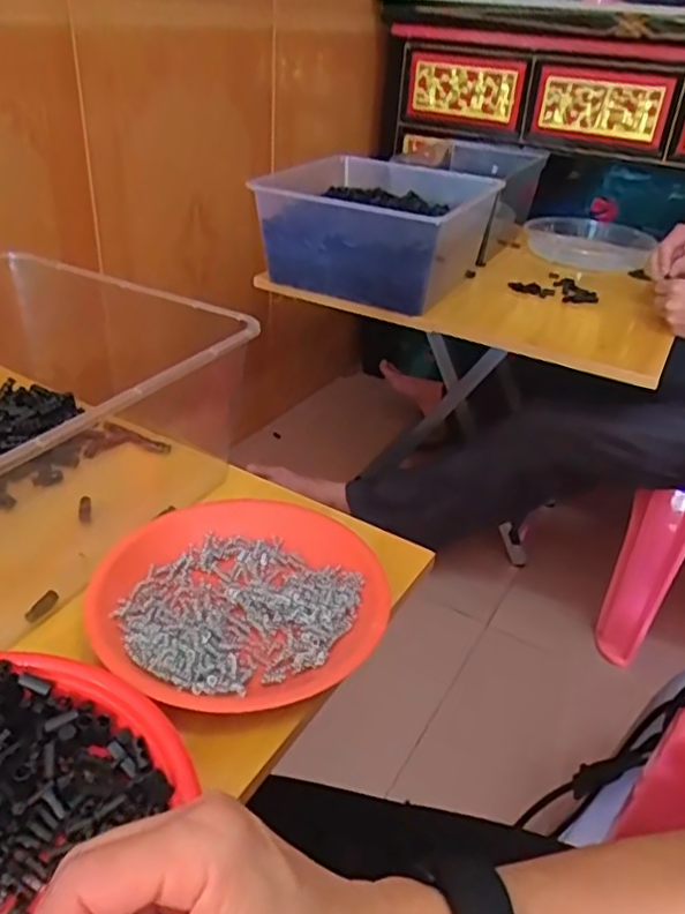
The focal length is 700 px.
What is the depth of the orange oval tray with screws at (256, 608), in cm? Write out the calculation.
Edges: (83, 608), (391, 608)
Actual size ≈ 21.1 cm
Size in pixels = 391 - 83 = 308 px
Distance from the camera = focal length * actual size / size in pixels = 700 * 21.1 / 308 = 48.0 cm
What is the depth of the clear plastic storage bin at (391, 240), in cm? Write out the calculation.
Edges: (247, 184), (487, 224)
Actual size ≈ 37.7 cm
Size in pixels = sqrt((487 - 247)^2 + (224 - 184)^2) = 243 px
Distance from the camera = focal length * actual size / size in pixels = 700 * 37.7 / 243 = 108.6 cm
